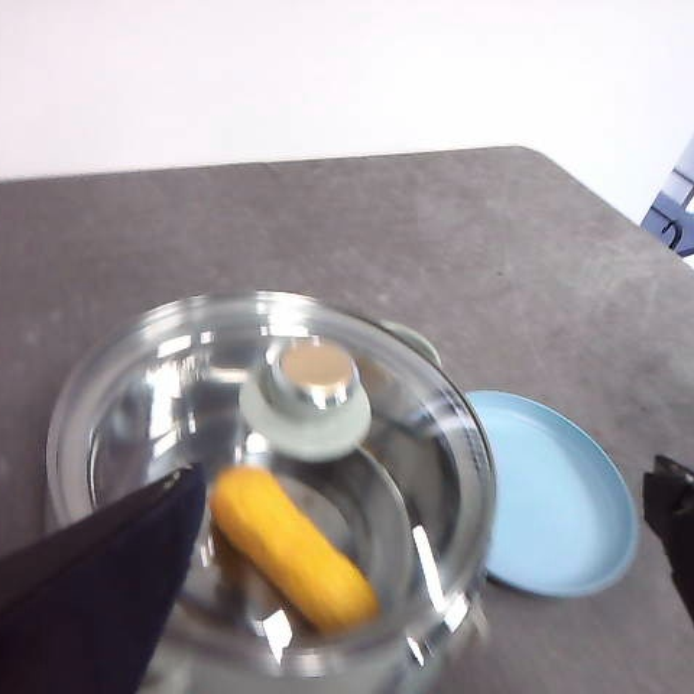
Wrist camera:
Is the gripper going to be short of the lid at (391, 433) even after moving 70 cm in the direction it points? no
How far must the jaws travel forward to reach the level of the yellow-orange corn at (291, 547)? 20.0 cm
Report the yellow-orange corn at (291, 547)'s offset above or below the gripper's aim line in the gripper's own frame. down by 16.8 cm
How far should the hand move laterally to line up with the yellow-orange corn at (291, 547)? left by 7.9 cm
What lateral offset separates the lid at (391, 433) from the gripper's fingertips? left by 2.7 cm
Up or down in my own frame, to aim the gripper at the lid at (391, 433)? down
